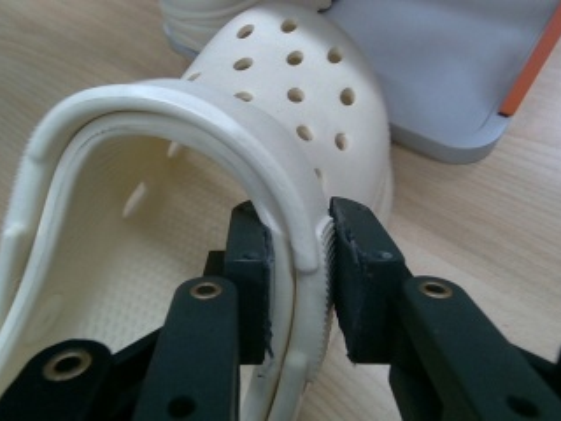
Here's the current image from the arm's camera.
What distance is the spot at pixel [416, 309] from the camera at? [centimetres]
Approx. 6.7 cm
I'm trying to figure out if the spot at pixel [293, 48] or the spot at pixel [63, 46] is closer to the camera. Which?
The spot at pixel [293, 48]
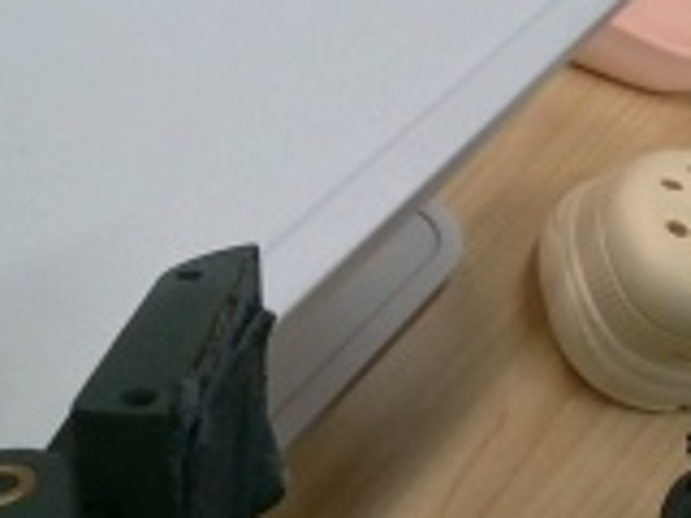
What distance is the spot at pixel [153, 394] from the camera at? [centimetres]
Approx. 7.6 cm
I'm trying to figure out if the spot at pixel [624, 217] or the spot at pixel [295, 101] is closer to the camera. Which?
The spot at pixel [295, 101]
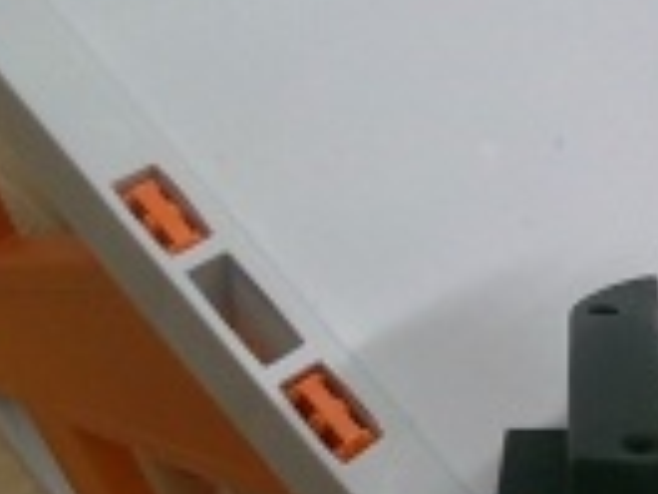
What distance is the spot at pixel [520, 401] from the camera at? [centimetres]
Approx. 10.1 cm
I'm trying to figure out if the spot at pixel [620, 12] or the spot at pixel [500, 481] is closer to the camera. Which?
The spot at pixel [500, 481]
